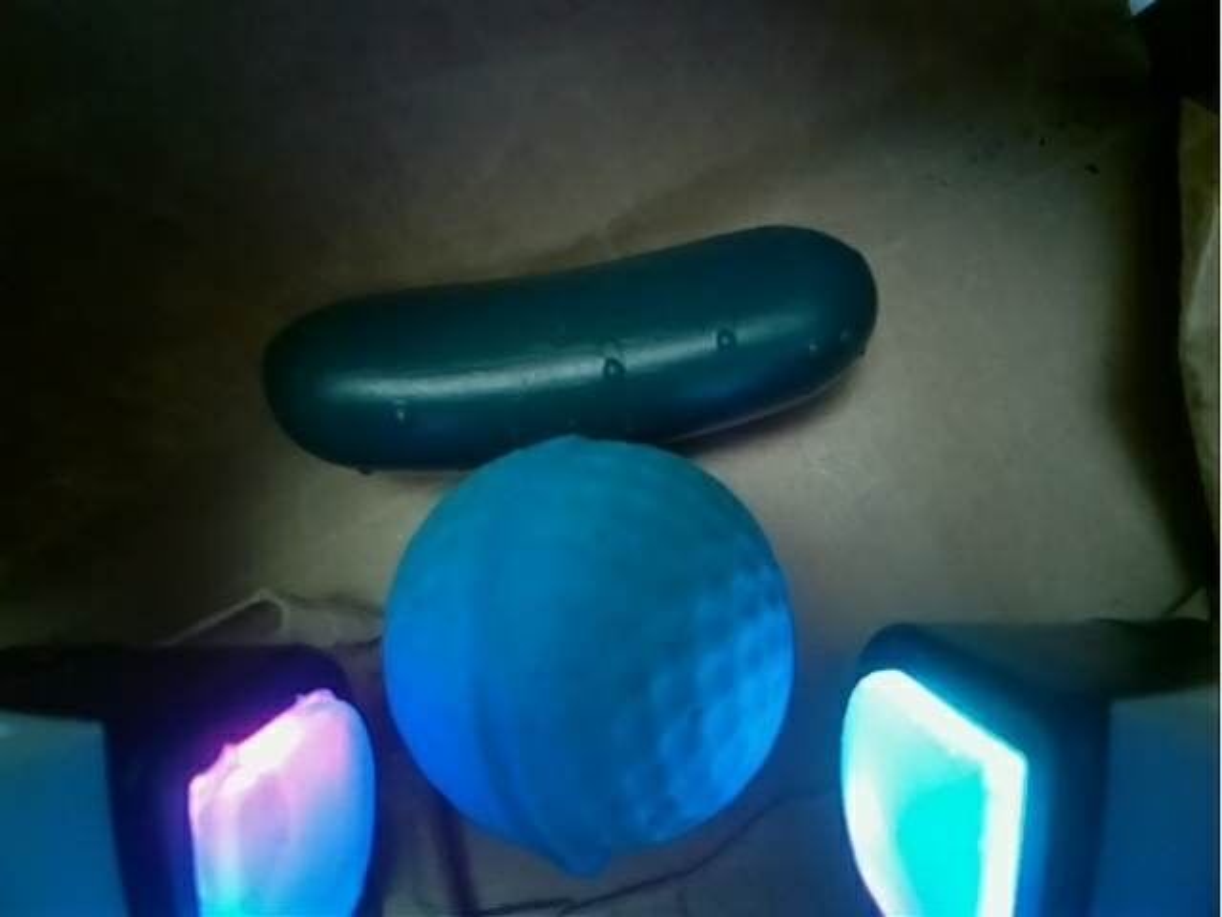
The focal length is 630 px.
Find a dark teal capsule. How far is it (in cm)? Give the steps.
Pixel: (575, 348)
Opposite edges: (274, 412), (876, 307)
Apparent span = sqrt((876 - 274)**2 + (412 - 307)**2) = 611 px
True span ~ 7.6 cm
Distance from the camera = focal length * true span / apparent span = 630 * 7.6 / 611 = 7.8 cm
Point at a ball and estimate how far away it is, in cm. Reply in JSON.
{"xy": [589, 652], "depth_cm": 5.8}
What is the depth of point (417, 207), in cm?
7.8
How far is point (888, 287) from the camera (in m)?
0.09
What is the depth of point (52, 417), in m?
0.08
